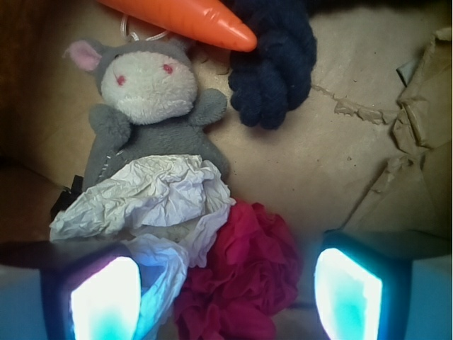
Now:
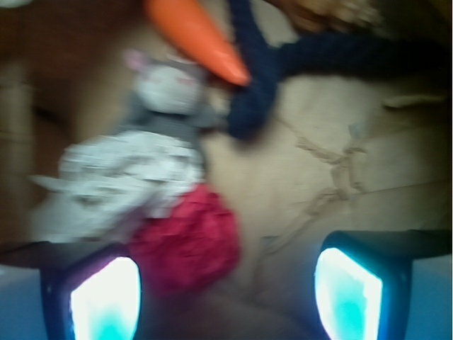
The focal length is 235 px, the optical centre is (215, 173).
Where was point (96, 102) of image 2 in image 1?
[58, 124]
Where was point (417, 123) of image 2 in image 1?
out of view
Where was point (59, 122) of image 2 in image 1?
[21, 163]
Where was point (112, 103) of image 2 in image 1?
[79, 119]
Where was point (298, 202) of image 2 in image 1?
[355, 180]
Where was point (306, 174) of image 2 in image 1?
[358, 144]
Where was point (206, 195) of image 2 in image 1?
[253, 215]
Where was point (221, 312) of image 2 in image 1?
[294, 324]
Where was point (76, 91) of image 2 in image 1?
[27, 117]
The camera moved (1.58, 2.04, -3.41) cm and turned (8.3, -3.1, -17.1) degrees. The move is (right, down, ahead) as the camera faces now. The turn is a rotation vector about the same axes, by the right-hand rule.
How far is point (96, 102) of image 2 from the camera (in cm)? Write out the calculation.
Match in image 1: (58, 124)
Lens distortion: too large to triangulate
Depth by eye ≈ 17.2 cm
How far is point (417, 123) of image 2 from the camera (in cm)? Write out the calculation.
Match in image 1: out of view, so can't triangulate
Depth by eye ≈ 11.4 cm
